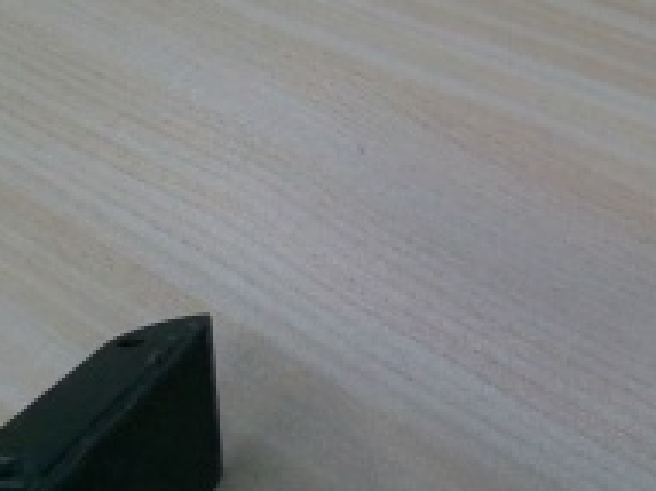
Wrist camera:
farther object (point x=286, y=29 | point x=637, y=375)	point x=286, y=29
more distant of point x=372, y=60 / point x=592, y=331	point x=372, y=60
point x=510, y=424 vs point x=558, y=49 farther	point x=558, y=49
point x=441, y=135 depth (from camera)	128 millimeters
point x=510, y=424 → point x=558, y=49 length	73 millimeters
